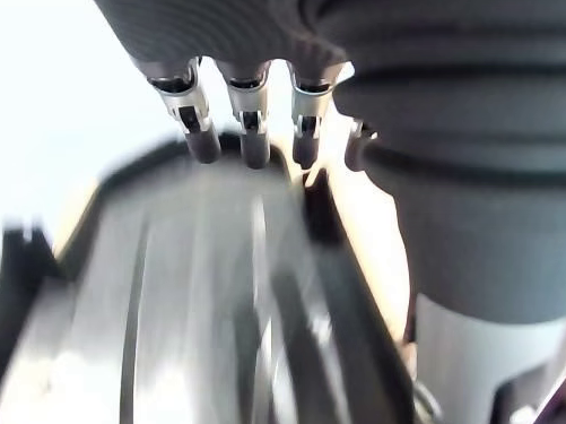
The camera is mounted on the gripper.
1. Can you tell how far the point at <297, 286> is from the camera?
22.9 cm
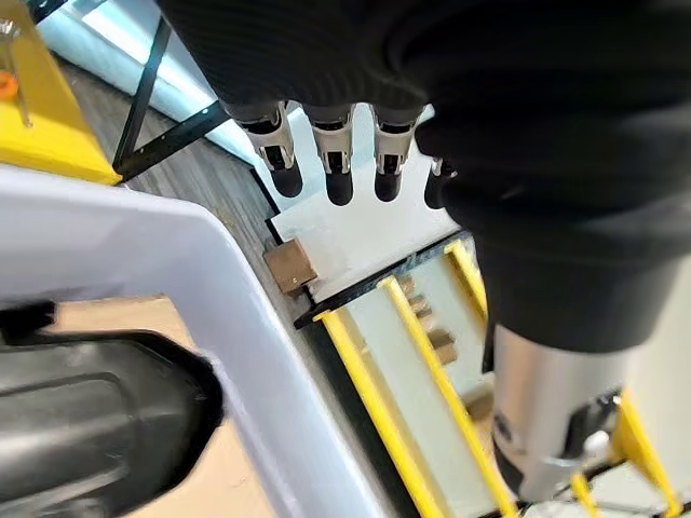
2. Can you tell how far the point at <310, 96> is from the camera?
8.7 cm
